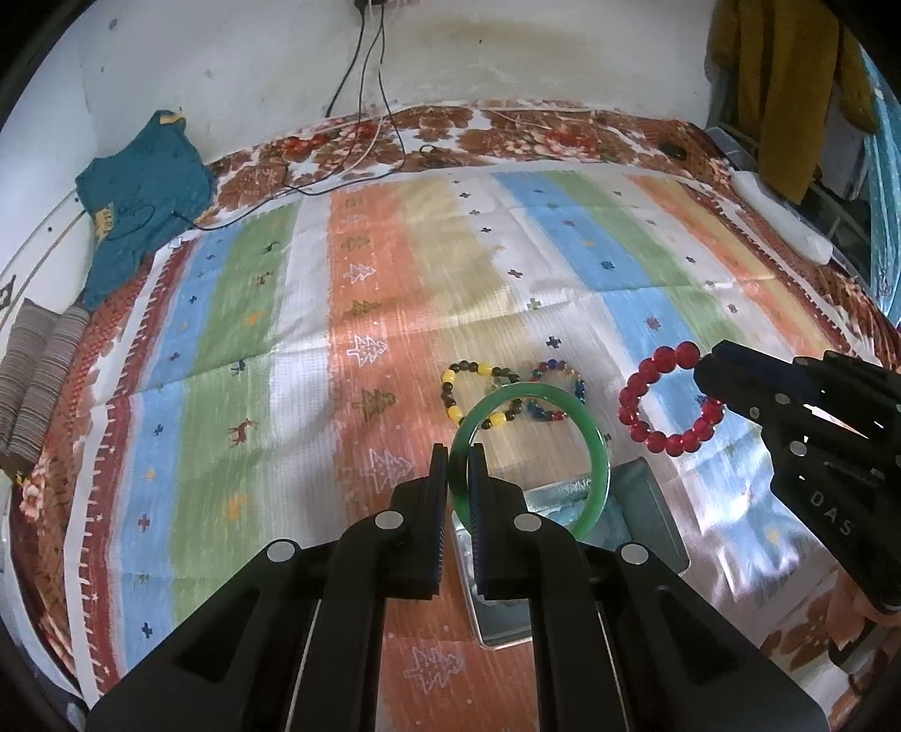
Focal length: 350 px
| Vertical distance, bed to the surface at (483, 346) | 0.000m |
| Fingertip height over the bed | 0.145m |
